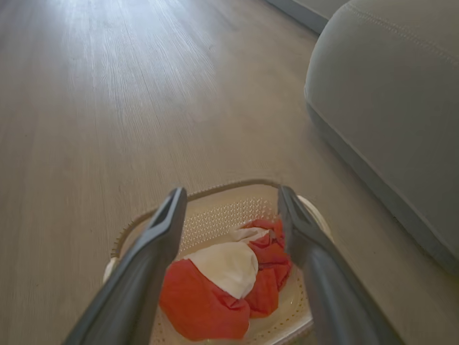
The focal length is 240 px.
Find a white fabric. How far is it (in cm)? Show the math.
Location: (224, 261)
Edges: (210, 246), (253, 284)
Apparent size = √((253 − 210)² + (284 − 246)²) = 57 px
True size ≈ 9.5 cm
Depth = focal length × true size / apparent size = 240 × 9.5 / 57 = 40.0 cm
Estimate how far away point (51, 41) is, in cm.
109.2
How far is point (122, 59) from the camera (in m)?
0.972
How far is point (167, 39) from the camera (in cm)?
108.7
